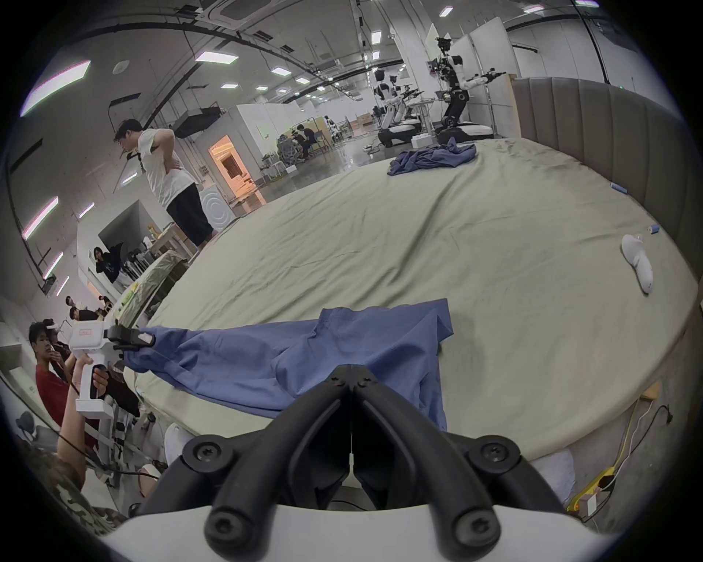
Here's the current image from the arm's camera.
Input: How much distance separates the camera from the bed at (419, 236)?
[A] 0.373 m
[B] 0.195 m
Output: [A]
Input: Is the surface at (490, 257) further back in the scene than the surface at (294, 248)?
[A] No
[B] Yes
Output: [A]
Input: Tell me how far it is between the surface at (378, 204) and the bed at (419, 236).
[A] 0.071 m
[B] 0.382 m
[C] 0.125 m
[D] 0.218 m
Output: [D]
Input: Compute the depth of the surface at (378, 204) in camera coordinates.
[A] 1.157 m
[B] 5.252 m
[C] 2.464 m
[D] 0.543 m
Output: [D]
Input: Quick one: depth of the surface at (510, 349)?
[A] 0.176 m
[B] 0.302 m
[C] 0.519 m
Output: [A]
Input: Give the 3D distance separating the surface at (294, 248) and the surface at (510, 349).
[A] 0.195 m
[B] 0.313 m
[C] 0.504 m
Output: [C]
